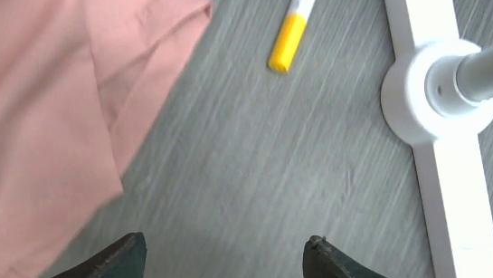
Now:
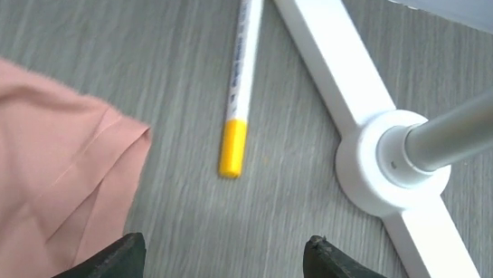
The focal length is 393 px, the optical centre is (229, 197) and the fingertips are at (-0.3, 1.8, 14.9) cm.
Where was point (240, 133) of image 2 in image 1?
[297, 30]
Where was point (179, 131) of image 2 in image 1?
[239, 14]
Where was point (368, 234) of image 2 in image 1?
[395, 160]
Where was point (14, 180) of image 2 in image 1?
[80, 20]
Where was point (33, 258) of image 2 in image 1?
[85, 99]
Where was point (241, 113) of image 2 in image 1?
[303, 11]
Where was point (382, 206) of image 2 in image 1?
[417, 132]
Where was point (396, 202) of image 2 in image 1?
[432, 130]
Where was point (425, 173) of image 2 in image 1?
[470, 103]
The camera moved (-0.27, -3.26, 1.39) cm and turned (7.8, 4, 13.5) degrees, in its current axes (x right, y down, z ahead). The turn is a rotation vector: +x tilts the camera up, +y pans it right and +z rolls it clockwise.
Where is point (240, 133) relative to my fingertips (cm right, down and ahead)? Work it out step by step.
In image 1: (297, 30)
Lens distortion: small
Corrected for the turn = (297, 30) rotated by (-7.8, -4, -13.5) degrees = (234, 83)
Shift in y = 83 - 133 = -50 px
Pixels from centre = 83 - 197 = -114 px
Depth = (focal length × move down - pixels from centre × move ahead) / shift = (393 × (-3.26) - (-114) × 1.39) / (-50) = (-1281.18 - (-158.46)) / (-50) = -1122.72 / (-50) = 22.5 cm
Right of the camera = (x - centre x) × depth / focal length = (240 - 229) × 22.5 / 393 = 0.6 cm
Down from the camera = (y - centre y) × depth / focal length = (133 - 197) × 22.5 / 393 = -3.7 cm
From the fingertips = (right, down, depth) - fingertips = (0.6, -3.7, 22.5) - (-0.3, 1.8, 14.9) = (0.9, -5.5, 7.6) cm
Between the fingers? no
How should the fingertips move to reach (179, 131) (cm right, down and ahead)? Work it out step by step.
In image 1: (239, 14)
Lens distortion: small
Corrected for the turn = (239, 14) rotated by (-7.8, -4, -13.5) degrees = (177, 80)
Shift in y = 80 - 131 = -51 px
Pixels from centre = 80 - 197 = -117 px
Depth = (focal length × move down - pixels from centre × move ahead) / shift = (393 × (-3.26) - (-117) × 1.39) / (-51) = (-1281.18 - (-162.63)) / (-51) = -1118.55 / (-51) = 21.9 cm
Right of the camera = (x - centre x) × depth / focal length = (179 - 229) × 21.9 / 393 = -2.8 cm
Down from the camera = (y - centre y) × depth / focal length = (131 - 197) × 21.9 / 393 = -3.7 cm
From the fingertips = (right, down, depth) - fingertips = (-2.8, -3.7, 21.9) - (-0.3, 1.8, 14.9) = (-2.5, -5.5, 7.0) cm
Between the fingers? no
